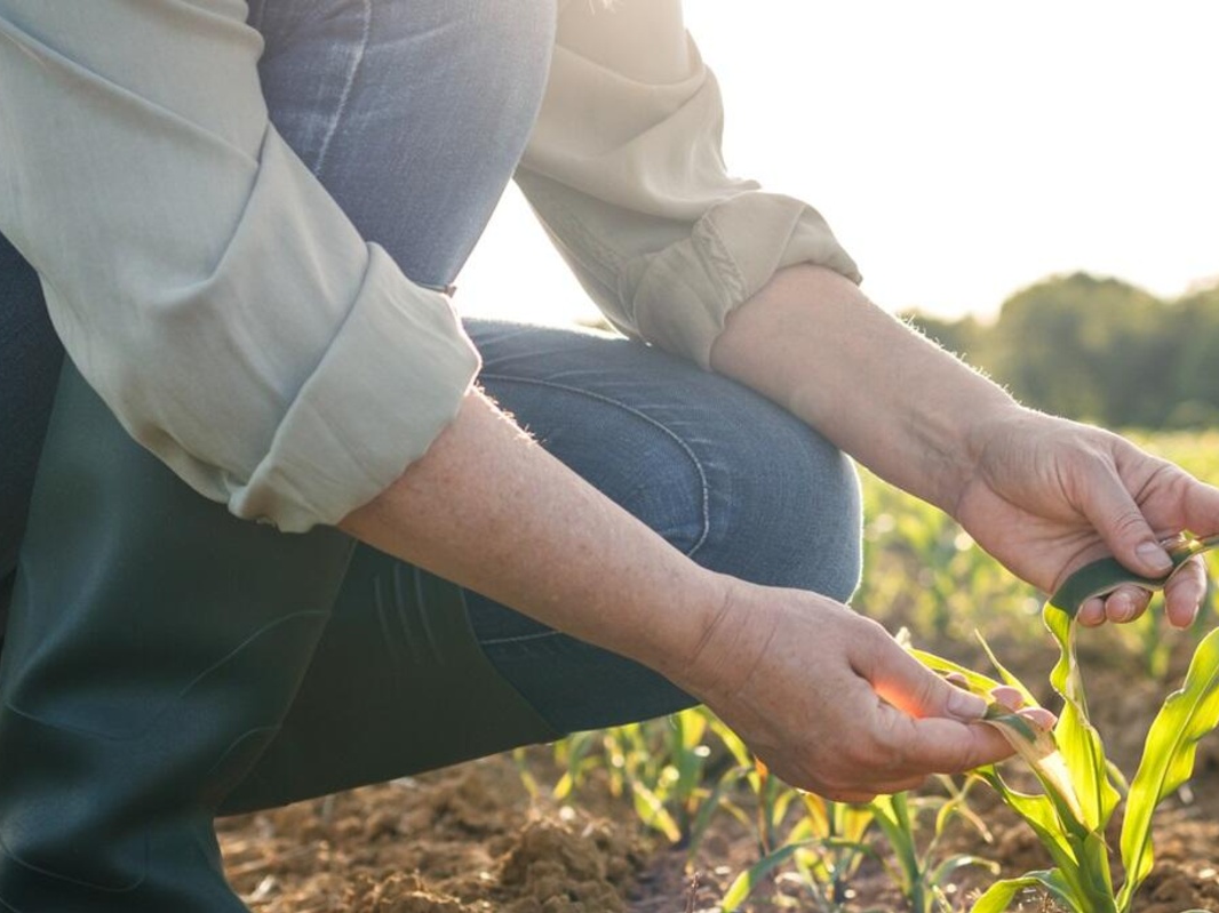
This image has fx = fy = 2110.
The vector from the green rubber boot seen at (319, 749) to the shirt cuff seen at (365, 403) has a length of 42.0 centimetres.
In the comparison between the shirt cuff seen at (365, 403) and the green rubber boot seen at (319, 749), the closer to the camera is the shirt cuff.
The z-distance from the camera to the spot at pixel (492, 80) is 108.5 centimetres.
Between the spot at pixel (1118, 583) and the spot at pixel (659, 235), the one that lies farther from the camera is the spot at pixel (659, 235).
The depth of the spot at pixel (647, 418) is 127.9 centimetres.
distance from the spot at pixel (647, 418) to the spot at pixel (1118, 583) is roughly 31.6 centimetres
